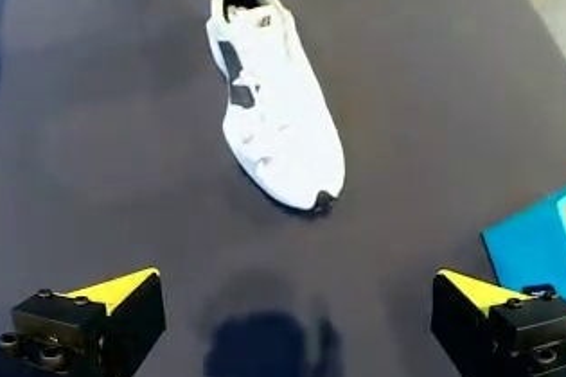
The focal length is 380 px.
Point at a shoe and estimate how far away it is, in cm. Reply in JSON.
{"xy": [281, 133], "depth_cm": 35.8}
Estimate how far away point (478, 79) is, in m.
0.497
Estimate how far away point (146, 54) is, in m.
0.460
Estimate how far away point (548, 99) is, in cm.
50.2
